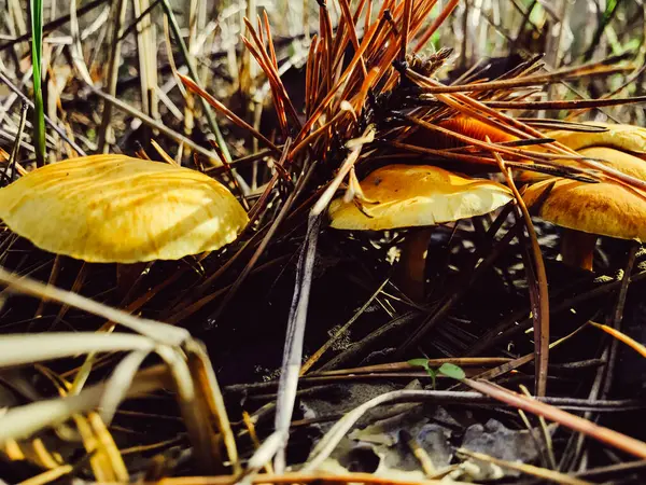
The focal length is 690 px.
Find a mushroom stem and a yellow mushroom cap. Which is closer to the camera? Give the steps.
Mushroom stem: pixel (413, 263), depth ≈ 23.9 cm
Yellow mushroom cap: pixel (418, 199), depth ≈ 20.6 cm
Comparison: 20.6 < 23.9
Closer: yellow mushroom cap
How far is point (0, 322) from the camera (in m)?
0.215
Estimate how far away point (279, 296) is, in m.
0.230
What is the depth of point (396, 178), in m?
0.221
